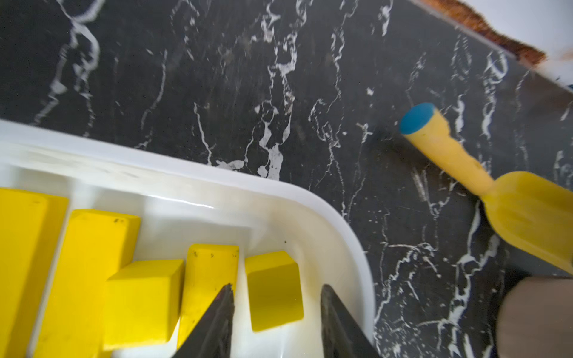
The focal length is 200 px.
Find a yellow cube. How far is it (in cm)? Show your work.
Location: (272, 291)
Edges: (248, 293), (301, 288)
Span in pixels = sqrt((301 - 248)^2 + (293 - 288)^2) = 53 px
Actual span: about 2.9 cm
Distance from the camera = focal length * actual span / span in pixels = 200 * 2.9 / 53 = 10.9 cm
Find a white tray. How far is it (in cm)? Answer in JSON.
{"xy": [334, 217], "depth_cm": 8.8}
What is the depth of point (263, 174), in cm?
14.8
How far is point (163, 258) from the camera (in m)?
0.127
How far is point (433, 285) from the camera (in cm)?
17.2
